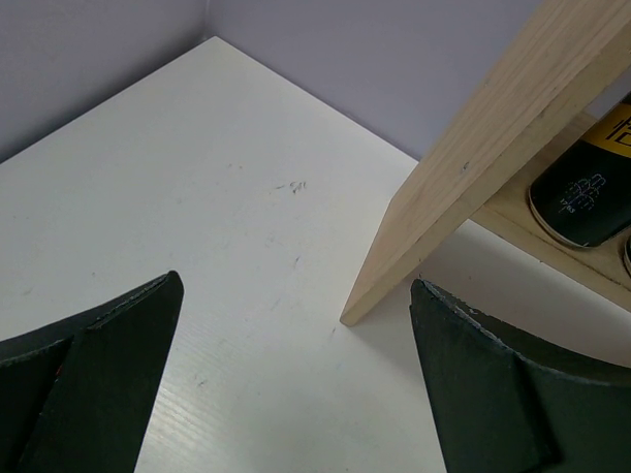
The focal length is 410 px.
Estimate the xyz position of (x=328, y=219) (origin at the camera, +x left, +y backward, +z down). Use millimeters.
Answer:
(-16, -483, -20)

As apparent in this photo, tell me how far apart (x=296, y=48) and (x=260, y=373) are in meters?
0.443

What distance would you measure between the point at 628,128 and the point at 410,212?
18.6 centimetres

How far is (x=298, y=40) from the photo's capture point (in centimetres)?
56.3

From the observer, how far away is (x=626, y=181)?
0.208m

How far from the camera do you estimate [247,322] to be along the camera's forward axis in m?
0.383

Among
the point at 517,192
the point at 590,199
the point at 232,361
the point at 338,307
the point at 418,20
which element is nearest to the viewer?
the point at 590,199

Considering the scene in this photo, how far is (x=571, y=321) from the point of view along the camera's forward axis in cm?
51.7

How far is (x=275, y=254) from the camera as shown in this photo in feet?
1.423

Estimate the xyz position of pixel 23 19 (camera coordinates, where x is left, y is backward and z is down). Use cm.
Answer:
(24.8, -33.7, -18.5)

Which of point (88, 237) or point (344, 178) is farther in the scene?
point (344, 178)

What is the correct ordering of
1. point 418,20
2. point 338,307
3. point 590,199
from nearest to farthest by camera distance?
1. point 590,199
2. point 338,307
3. point 418,20

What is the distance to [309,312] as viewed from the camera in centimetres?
41.0

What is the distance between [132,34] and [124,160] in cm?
16.0

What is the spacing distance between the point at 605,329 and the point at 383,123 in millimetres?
408

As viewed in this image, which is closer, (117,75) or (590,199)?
(590,199)

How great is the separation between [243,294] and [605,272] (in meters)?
0.293

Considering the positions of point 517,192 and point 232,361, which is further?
point 232,361

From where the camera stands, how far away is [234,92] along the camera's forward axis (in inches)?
21.75

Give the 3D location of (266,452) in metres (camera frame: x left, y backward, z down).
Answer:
(0.040, -0.329, 0.178)

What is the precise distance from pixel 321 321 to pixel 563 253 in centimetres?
23.0

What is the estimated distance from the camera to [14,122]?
1.267ft

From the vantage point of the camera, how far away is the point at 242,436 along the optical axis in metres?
0.330
